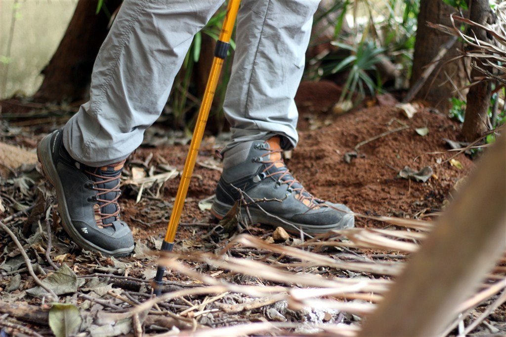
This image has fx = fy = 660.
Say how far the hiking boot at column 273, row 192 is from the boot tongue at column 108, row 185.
0.33m.
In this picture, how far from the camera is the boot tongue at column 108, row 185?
1.24m.
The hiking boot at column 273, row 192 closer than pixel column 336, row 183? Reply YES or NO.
YES.
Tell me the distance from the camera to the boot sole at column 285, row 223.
1.32m.
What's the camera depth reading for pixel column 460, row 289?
0.73m.
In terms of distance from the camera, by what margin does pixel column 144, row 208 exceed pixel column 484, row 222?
0.75m.
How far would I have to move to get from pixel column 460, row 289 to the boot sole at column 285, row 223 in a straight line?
0.62m.
